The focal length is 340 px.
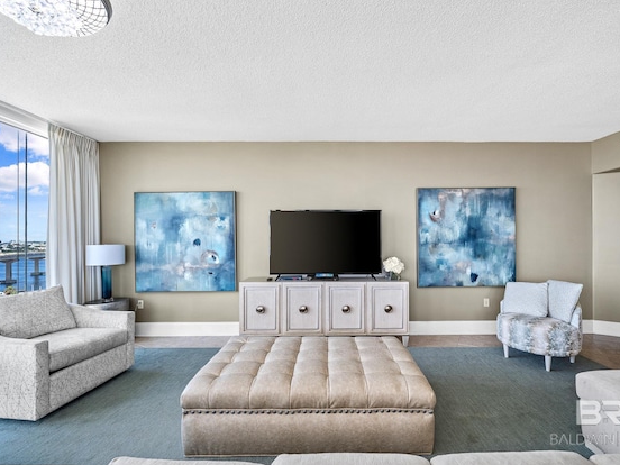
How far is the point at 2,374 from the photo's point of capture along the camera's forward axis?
252 centimetres

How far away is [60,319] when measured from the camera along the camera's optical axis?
329 centimetres

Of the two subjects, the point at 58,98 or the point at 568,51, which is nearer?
the point at 568,51

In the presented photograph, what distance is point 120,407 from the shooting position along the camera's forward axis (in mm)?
2700

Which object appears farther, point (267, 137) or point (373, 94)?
point (267, 137)

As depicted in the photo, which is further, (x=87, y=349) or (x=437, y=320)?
(x=437, y=320)

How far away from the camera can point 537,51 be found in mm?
2256

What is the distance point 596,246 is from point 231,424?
495 cm

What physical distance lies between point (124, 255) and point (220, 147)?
1823 mm

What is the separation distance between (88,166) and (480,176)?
5.09 meters

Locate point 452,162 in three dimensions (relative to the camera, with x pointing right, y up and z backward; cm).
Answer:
(191, 94, -450)

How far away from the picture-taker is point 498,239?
442 cm

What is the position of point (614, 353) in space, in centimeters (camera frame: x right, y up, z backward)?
(337, -133, -360)

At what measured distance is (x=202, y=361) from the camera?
3.66 meters

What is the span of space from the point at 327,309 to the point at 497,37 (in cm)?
308

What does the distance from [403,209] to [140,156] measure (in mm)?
3578

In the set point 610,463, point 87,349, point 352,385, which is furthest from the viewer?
point 87,349

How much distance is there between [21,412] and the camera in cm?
250

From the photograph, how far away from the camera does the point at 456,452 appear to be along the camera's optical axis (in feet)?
6.53

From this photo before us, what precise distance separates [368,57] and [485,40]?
0.76 meters

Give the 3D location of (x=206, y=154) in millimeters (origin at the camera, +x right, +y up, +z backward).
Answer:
(-1374, 1042, -4674)

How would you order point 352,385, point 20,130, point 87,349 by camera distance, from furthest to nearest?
point 20,130
point 87,349
point 352,385

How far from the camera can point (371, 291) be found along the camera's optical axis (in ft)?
13.4
